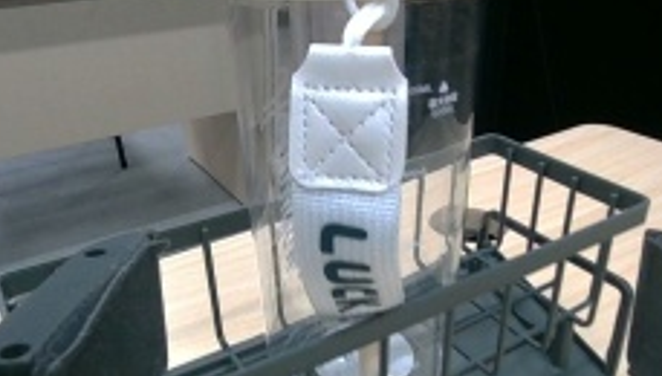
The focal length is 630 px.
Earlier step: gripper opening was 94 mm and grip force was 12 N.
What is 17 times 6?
17 times 6 is 102.
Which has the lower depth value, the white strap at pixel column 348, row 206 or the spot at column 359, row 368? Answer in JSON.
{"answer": "white strap at pixel column 348, row 206"}
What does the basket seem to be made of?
Metal
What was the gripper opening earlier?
The gripper opening was 94 mm.
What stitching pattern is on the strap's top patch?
The stitching forms a square with an X across it.
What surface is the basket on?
A light wood-grain tabletop
